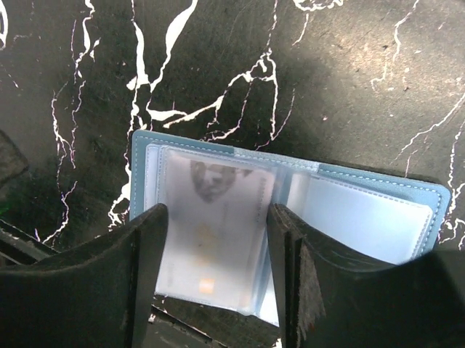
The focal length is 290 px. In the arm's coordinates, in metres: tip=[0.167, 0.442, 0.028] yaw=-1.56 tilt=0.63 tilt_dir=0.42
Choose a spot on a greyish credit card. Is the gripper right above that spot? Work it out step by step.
Greyish credit card: at (216, 199)
Going straight down, the gripper lands at: (218, 208)
Offset right in the picture ≈ -0.001 m
Offset up in the picture ≈ 0.005 m
Picture right, in the arm's axes = (cos(yaw), sin(yaw)) = (cos(-1.56), sin(-1.56)) = (0.011, -1.000)
Picture up, in the arm's axes = (-sin(yaw), cos(yaw)) = (1.000, 0.011)
Move = offset right × picture right + offset up × picture up = -0.001 × (0.011, -1.000) + 0.005 × (1.000, 0.011) = (0.005, 0.001) m
New position = tip + move = (0.167, 0.442) + (0.005, 0.001) = (0.172, 0.443) m
Length of the move = √(0.005² + 0.001²) = 0.005 m
Lined up (within 0.02 m)? 0.005 < 0.02, so yes
